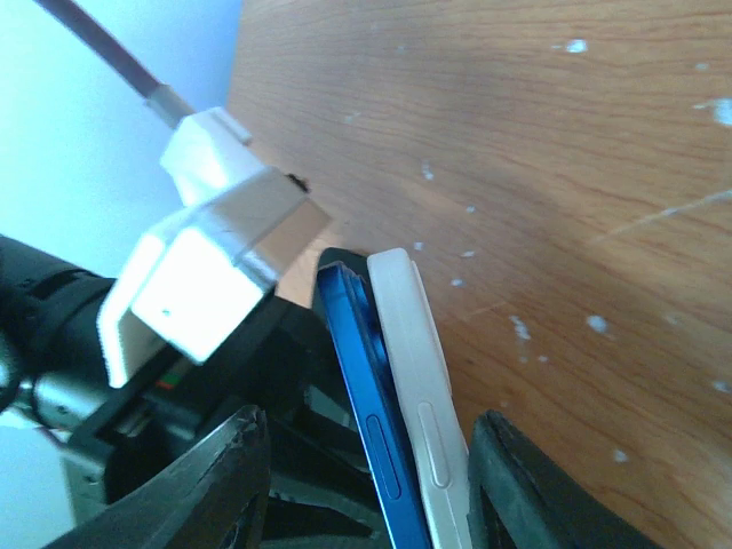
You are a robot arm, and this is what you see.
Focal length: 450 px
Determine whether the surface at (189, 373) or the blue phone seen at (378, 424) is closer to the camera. the blue phone seen at (378, 424)
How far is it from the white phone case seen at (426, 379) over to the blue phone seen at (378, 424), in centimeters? around 1.4 cm
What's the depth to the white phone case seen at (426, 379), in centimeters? around 9.9 cm
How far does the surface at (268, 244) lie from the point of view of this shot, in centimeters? around 10.2 cm
